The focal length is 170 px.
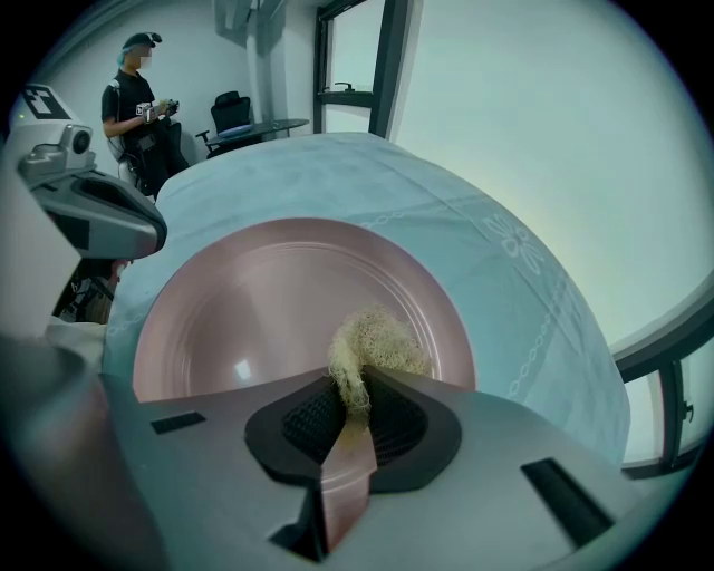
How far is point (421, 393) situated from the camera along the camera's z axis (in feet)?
0.219

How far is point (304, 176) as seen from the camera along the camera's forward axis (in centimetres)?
28.0

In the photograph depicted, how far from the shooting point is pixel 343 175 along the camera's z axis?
293 millimetres

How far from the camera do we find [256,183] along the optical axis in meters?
0.260

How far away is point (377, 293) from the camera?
0.149m

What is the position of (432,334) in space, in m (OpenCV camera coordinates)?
(0.061, 0.040, 0.124)

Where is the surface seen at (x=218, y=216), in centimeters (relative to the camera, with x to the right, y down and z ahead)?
(-20.7, -10.1, 20.4)

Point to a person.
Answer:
[138, 84]

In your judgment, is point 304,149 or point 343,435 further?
point 304,149

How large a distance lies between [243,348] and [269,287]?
0.059 metres

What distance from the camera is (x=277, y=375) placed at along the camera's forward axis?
0.111m

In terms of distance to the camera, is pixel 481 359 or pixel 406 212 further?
pixel 406 212

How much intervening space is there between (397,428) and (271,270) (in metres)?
0.161

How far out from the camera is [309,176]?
281mm

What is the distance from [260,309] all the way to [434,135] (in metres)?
0.999

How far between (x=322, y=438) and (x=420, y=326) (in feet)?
0.343

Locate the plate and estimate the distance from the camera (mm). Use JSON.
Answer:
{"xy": [268, 300], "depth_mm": 141}

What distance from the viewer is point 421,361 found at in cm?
11.9

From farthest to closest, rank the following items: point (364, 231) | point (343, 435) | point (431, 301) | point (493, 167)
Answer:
point (493, 167) → point (364, 231) → point (431, 301) → point (343, 435)
